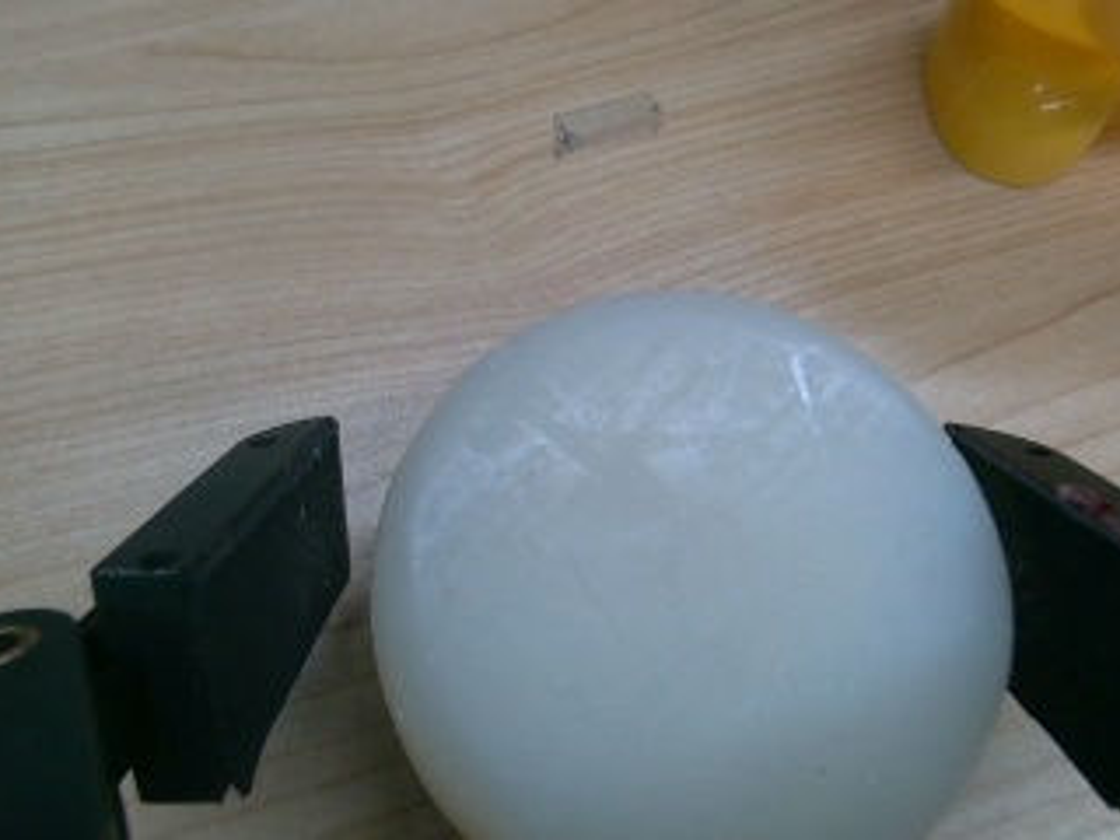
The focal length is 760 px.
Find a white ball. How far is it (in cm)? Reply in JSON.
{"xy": [698, 621], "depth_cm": 6.4}
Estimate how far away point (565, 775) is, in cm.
6.6
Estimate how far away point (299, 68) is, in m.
0.144
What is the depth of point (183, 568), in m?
0.061
